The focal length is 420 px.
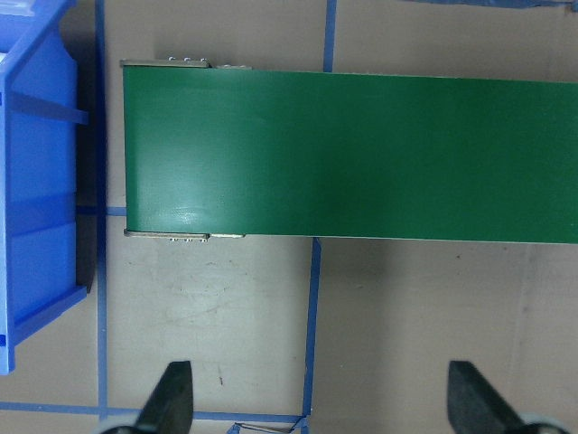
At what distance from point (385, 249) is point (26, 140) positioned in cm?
36.3

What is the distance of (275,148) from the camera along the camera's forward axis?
1.264ft

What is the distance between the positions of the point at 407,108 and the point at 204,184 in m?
0.199

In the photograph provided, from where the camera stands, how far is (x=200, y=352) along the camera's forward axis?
0.482m

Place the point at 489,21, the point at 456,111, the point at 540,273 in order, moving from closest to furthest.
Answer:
the point at 456,111
the point at 489,21
the point at 540,273

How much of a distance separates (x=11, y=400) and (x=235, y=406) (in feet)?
0.860

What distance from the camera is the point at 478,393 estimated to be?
12.2 centimetres

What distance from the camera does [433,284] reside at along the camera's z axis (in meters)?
0.476

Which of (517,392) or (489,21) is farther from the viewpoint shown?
(517,392)

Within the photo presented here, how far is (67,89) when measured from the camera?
0.413 m

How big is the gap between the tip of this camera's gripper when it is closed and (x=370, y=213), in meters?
0.250

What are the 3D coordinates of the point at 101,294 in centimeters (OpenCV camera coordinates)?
(-21.4, 8.5, 47.2)

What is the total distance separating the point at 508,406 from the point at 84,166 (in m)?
0.453

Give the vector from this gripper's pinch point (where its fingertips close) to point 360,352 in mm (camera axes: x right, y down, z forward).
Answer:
(68, 97, 325)

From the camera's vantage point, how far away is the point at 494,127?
15.18 inches

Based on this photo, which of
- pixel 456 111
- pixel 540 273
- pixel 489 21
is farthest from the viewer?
pixel 540 273

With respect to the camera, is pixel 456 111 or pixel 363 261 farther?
pixel 363 261

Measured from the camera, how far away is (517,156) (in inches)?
15.33

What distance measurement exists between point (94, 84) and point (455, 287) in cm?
45.3

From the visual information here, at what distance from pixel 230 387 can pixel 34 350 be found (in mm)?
229

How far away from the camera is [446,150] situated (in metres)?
0.388

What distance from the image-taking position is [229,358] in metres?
0.484

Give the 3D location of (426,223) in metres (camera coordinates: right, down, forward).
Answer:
(0.128, 0.005, 0.396)

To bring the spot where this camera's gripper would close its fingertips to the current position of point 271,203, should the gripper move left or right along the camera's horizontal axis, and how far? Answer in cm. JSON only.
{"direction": "left", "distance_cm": 3.1}

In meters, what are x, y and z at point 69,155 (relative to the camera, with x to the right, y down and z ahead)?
(-0.227, -0.064, 0.428)

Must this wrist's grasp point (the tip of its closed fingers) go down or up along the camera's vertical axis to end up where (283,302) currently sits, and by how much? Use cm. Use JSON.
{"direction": "down", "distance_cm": 3.8}
